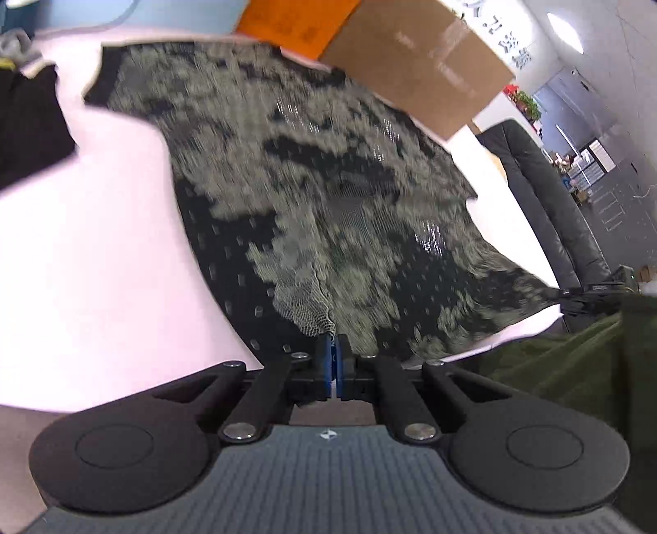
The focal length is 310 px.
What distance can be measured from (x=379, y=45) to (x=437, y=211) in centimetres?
38.9

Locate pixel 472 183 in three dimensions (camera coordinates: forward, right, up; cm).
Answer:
(66.7, 34.0, 21.3)

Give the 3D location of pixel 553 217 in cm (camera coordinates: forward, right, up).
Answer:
(144.8, 129.9, 32.6)

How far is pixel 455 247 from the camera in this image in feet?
1.357

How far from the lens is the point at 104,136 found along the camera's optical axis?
20.2cm

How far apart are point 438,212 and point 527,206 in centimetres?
154.8

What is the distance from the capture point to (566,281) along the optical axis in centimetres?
130.2

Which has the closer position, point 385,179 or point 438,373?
point 438,373

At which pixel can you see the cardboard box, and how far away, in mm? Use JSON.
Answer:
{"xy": [415, 62], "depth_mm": 547}

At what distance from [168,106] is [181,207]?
0.461 feet

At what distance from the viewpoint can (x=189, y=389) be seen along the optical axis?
83 mm

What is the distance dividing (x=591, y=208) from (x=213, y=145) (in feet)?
16.453

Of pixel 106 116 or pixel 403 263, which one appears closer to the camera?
pixel 106 116

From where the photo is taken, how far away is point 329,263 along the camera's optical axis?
269 mm

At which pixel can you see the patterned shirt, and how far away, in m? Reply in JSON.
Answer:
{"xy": [328, 197], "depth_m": 0.316}

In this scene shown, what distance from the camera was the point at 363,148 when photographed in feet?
1.395

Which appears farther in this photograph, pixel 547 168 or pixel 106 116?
pixel 547 168

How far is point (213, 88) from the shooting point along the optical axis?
12.36 inches

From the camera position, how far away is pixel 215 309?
199 millimetres
